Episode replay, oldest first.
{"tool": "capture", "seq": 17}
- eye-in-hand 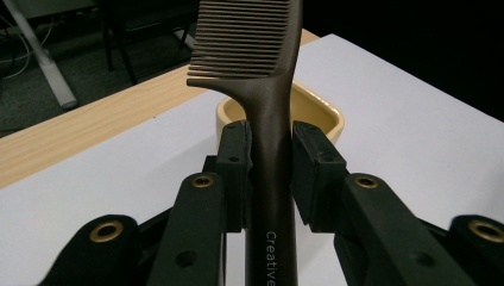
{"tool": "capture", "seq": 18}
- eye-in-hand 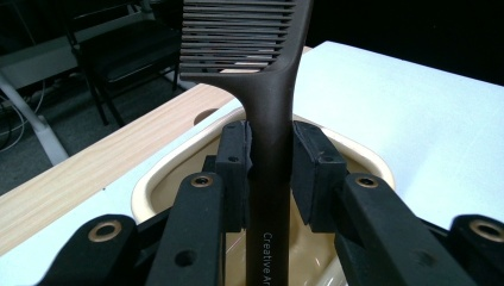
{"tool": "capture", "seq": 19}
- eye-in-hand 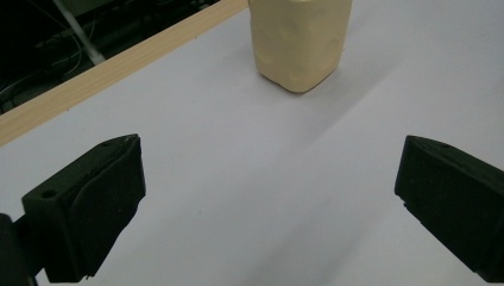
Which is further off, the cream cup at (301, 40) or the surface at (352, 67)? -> the surface at (352, 67)
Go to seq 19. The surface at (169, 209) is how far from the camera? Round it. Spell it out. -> twenty-two centimetres
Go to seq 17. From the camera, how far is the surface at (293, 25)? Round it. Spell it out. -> twelve centimetres
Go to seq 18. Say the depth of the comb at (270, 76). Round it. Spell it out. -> ten centimetres
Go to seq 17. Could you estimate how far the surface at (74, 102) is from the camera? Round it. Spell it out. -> one hundred seventeen centimetres
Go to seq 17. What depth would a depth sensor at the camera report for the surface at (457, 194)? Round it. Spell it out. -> thirty centimetres
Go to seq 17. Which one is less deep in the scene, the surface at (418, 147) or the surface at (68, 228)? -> the surface at (68, 228)
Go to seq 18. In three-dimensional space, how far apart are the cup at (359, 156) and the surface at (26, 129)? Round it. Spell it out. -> one hundred seventy-three centimetres
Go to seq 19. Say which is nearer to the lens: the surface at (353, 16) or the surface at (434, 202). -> the surface at (434, 202)
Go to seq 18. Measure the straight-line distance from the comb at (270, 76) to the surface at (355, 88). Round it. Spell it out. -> twenty-seven centimetres
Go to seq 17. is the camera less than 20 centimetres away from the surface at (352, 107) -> no
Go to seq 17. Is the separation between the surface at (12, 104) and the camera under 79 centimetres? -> no
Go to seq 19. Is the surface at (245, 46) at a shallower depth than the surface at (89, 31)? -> yes
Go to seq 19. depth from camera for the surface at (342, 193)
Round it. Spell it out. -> twenty-two centimetres
